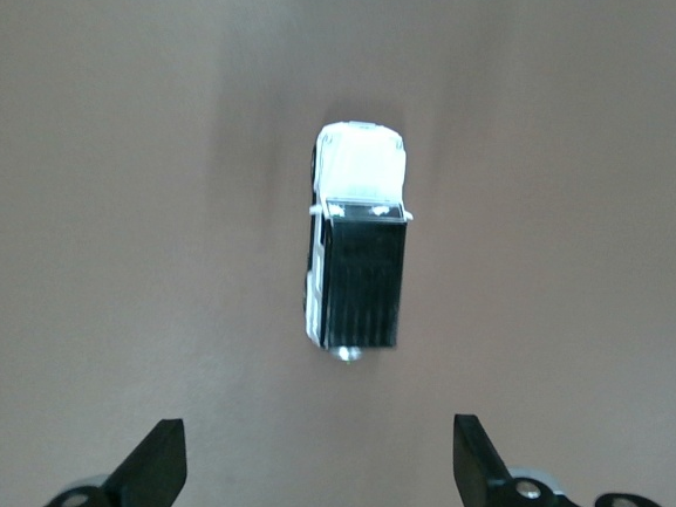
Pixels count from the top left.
measured depth of the toy seen at (357, 249) ... 218 mm
distance the spot at pixel (82, 297) to the toy seen at (357, 249) ... 164 mm
depth at the spot at pixel (7, 128) ... 242 mm
the spot at pixel (7, 128) to the spot at pixel (22, 197) straight line ... 36 mm
Distance (the spot at pixel (341, 259), the spot at pixel (118, 73)) ... 158 mm
the spot at pixel (341, 259) distance to camera ... 217 mm
